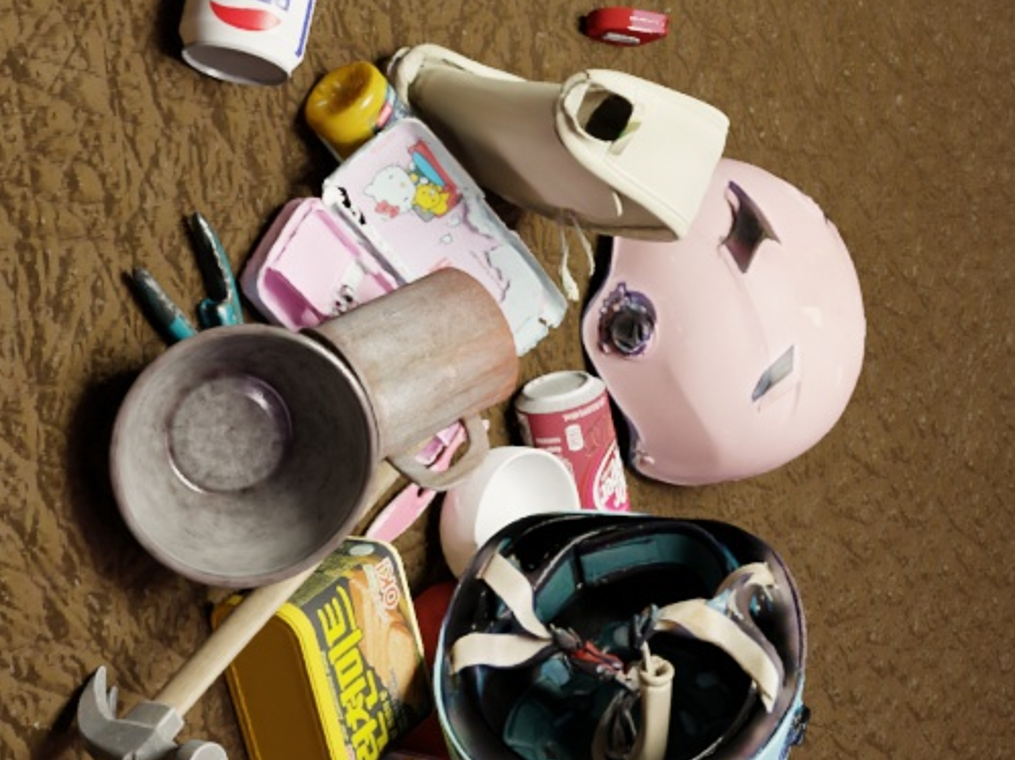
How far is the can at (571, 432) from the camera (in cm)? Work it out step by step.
Edges: (557, 371), (588, 509)
True span across the view ≈ 9.8 cm
Span in the image = √((588 − 557)² + (509 − 371)²) = 141 px
Focal length ≈ 1870 px
Distance = focal length × true span ÷ span in the image = 1870 × 9.8 ÷ 141 = 130.0 cm
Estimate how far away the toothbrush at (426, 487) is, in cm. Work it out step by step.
Edges: (363, 535), (489, 425)
True span across the view ≈ 10.9 cm
Span in the image = √((489 − 363)² + (535 − 425)²) = 167 px
Distance = focal length × true span ÷ span in the image = 1870 × 10.9 ÷ 167 = 122.1 cm
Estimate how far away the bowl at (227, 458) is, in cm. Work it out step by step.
Edges: (109, 456), (380, 456)
True span across the view ≈ 14.9 cm
Span in the image = 380 − 109 = 271 px
Distance = focal length × true span ÷ span in the image = 1870 × 14.9 ÷ 271 = 102.8 cm
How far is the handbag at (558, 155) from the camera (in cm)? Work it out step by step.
Edges: (387, 68), (716, 170)
True span across the view ≈ 21.3 cm
Span in the image = √((716 − 387)² + (170 − 68)²) = 344 px
Distance = focal length × true span ÷ span in the image = 1870 × 21.3 ÷ 344 = 115.8 cm
